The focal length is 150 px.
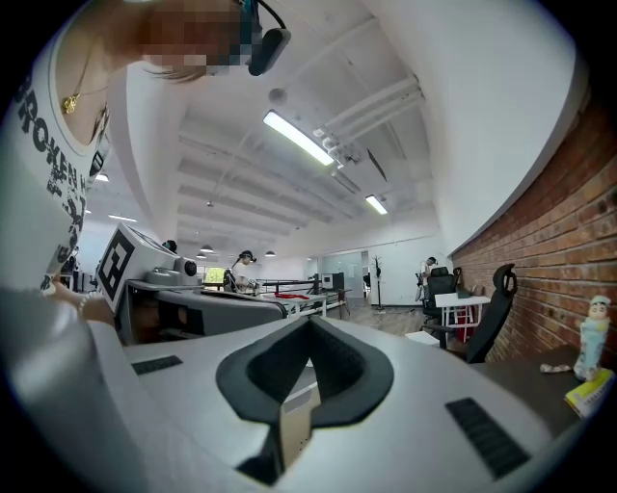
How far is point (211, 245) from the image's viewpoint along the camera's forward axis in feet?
17.654

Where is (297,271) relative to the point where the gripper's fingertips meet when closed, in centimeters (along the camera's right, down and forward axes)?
(-44.5, 92.7, 521.7)

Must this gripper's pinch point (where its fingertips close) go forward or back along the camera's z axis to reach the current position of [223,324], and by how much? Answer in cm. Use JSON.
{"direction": "back", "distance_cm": 2.3}

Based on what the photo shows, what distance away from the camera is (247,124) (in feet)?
6.100

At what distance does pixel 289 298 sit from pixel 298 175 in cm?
277.0

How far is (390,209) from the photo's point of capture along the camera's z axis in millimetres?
4580

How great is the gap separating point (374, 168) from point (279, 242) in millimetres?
4683

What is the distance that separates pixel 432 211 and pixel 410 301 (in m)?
2.895

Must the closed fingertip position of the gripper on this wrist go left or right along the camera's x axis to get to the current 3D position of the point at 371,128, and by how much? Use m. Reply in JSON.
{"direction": "right", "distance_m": 0.740}

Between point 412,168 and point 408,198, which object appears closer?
point 412,168

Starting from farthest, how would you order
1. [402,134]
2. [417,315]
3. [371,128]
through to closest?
1. [417,315]
2. [402,134]
3. [371,128]

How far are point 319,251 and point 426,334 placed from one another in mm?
4552

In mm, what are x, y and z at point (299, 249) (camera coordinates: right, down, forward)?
(-411, 206, 5793)

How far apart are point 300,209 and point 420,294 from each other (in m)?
4.551

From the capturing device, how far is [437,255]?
344.5cm

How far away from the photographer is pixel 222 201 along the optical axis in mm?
3861

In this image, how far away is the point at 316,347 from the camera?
0.308 feet

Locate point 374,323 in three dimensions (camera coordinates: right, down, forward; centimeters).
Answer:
(153.1, 185.1, 301.8)

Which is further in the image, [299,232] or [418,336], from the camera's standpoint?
[299,232]

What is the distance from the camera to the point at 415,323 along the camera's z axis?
252.7 centimetres

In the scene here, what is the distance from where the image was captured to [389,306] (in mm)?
4138

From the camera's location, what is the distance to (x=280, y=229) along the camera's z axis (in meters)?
5.997

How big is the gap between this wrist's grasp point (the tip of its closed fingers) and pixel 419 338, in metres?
2.261

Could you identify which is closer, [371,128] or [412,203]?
[371,128]

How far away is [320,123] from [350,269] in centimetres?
453.9

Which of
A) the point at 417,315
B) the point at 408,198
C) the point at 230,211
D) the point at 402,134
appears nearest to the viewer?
the point at 402,134

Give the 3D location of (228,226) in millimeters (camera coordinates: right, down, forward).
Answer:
(-3210, -719, 5332)
